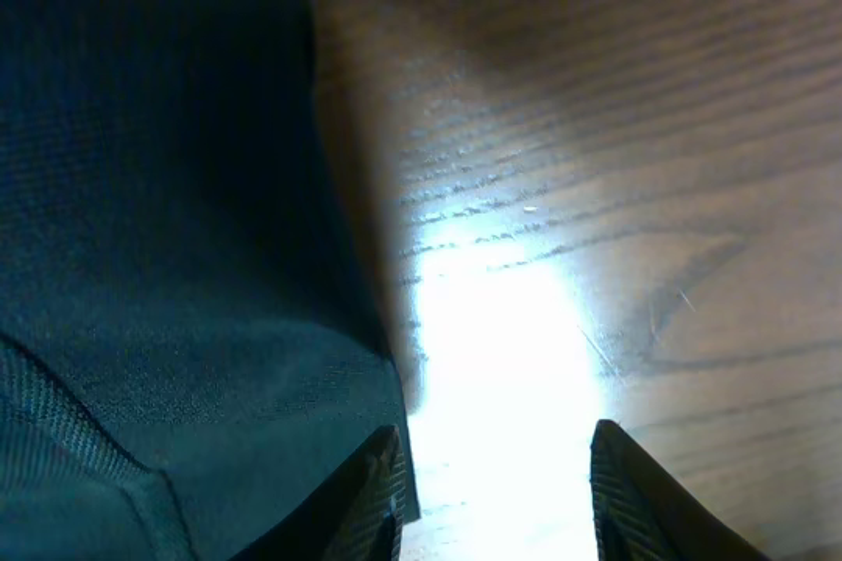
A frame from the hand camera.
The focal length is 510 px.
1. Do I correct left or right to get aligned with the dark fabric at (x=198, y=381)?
left
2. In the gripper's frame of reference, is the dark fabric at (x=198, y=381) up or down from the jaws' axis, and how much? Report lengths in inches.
down 1.0
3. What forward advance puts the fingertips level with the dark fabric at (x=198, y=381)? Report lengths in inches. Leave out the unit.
2.3
